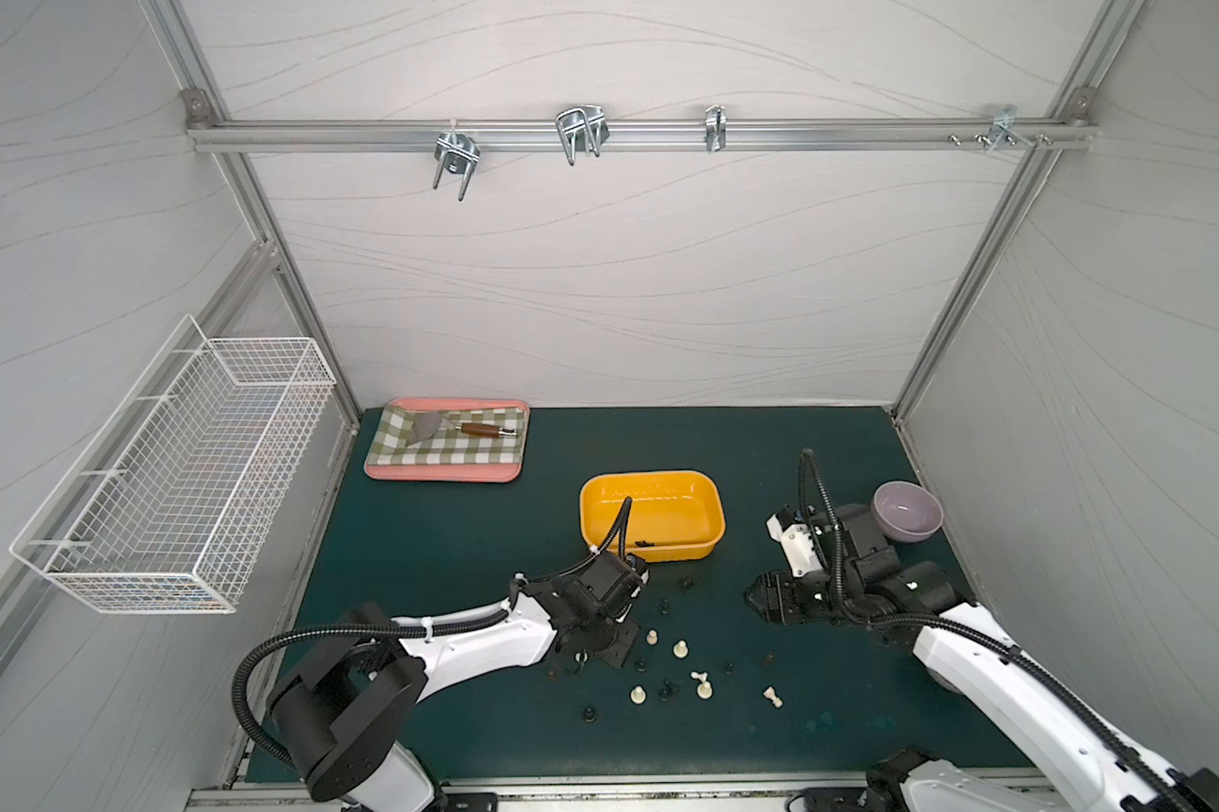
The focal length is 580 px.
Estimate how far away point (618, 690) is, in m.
0.852
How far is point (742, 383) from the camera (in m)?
1.220
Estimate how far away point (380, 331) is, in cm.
110.2
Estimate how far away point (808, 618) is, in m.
0.712
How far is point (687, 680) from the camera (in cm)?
87.8
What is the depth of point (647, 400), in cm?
125.3
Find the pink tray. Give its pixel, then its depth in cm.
(415, 472), 112.9 cm
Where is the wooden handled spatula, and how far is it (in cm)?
(425, 423), 120.7 cm
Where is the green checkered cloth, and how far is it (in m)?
(447, 444), 1.173 m
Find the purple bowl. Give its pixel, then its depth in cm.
(902, 511), 104.9 cm
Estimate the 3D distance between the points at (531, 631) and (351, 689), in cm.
17.7
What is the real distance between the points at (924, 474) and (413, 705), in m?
1.116
